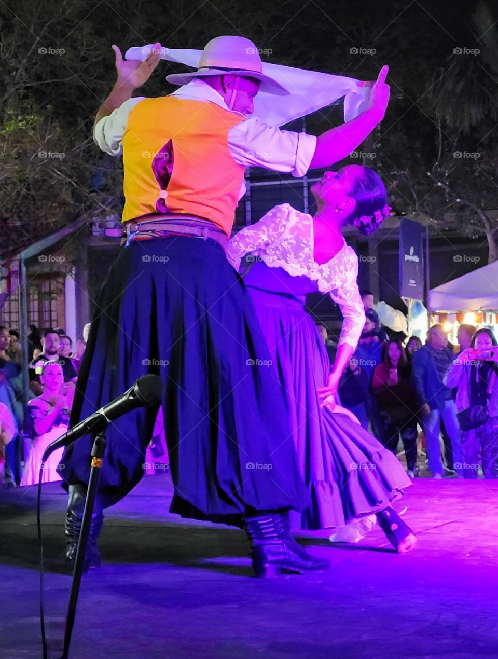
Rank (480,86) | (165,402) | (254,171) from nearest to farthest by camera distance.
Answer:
(165,402) → (480,86) → (254,171)

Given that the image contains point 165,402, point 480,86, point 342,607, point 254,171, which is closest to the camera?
point 342,607

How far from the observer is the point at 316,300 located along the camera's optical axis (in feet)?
51.9

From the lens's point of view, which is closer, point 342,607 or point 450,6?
point 342,607

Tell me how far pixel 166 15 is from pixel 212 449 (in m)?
7.84

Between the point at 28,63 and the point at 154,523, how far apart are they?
6963mm

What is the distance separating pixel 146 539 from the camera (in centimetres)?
438

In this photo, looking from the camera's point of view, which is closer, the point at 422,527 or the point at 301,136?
the point at 301,136

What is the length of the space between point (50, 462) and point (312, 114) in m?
5.75

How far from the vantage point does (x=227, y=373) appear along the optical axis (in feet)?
11.5

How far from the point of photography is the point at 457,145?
453 inches

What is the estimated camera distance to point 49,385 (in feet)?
24.2

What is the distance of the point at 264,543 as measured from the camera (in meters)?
3.49

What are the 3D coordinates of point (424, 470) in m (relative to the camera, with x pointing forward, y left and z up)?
(8.41, -1.42, -1.14)

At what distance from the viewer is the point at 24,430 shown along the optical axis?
7332 mm

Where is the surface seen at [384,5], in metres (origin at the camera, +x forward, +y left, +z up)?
(10.90, -1.43, 3.40)

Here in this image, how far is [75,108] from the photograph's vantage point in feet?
35.9

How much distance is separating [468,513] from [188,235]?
215cm

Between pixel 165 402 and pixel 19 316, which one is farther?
pixel 19 316

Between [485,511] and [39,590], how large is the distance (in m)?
2.34

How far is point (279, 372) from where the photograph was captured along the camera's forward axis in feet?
13.0

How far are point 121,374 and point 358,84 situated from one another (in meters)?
1.50

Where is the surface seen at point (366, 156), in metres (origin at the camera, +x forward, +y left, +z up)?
(11.71, -1.33, 1.95)
